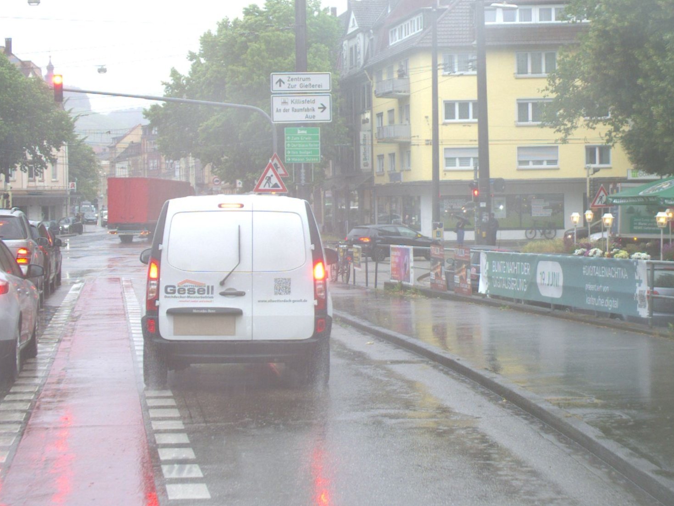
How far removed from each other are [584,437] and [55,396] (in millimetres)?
5226

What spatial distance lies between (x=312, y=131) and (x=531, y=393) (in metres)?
32.7

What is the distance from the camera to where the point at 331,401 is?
13.7 m

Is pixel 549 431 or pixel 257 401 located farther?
pixel 257 401

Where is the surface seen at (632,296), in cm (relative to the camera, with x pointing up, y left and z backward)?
(-56, -375, -1996)

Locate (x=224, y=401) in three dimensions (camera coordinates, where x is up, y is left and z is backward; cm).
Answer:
(-128, 98, -1377)

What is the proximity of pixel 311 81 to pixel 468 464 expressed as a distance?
36.2 metres

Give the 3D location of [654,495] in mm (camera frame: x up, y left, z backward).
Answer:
(-1337, -1764, -8730)

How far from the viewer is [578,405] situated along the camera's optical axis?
12210 mm

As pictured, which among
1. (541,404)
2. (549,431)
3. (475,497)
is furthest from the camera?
(541,404)

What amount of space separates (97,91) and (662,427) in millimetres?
39065

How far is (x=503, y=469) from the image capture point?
9652 millimetres

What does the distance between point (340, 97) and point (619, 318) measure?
2558 centimetres

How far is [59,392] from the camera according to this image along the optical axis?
45.6 feet

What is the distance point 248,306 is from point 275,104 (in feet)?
105

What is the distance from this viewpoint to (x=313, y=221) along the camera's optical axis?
1400cm

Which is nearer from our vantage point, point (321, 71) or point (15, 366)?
point (15, 366)

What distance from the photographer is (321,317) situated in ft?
45.6

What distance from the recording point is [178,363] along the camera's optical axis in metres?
13.8

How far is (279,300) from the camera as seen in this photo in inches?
547

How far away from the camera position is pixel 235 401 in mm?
13783

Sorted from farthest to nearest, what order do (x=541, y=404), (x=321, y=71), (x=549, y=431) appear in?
(x=321, y=71), (x=541, y=404), (x=549, y=431)
